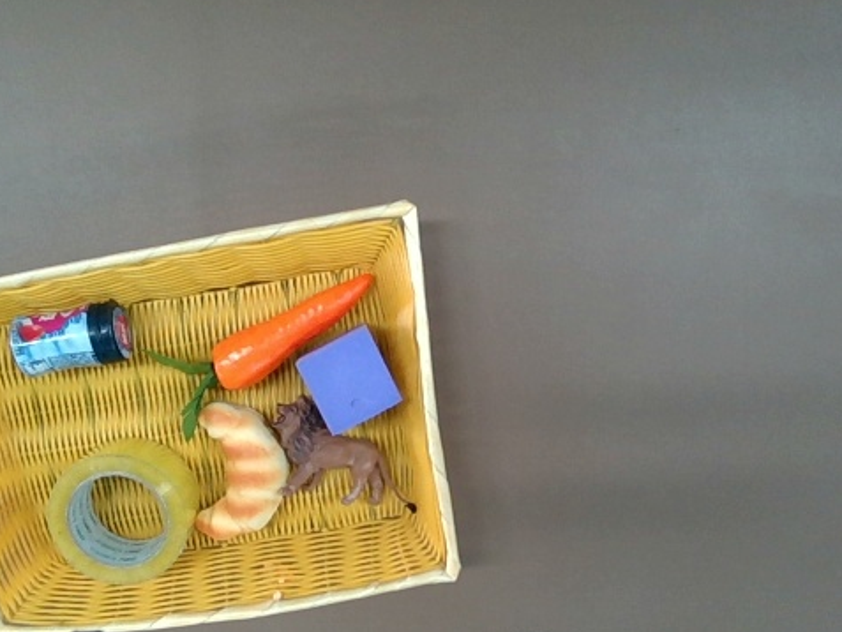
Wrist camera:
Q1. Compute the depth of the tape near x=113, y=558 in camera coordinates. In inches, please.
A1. 21.9 inches

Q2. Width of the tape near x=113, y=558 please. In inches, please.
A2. 4.3 inches

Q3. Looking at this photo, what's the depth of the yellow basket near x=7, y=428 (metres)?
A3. 0.569 metres

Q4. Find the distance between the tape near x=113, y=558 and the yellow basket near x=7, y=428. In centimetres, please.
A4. 14.2 centimetres

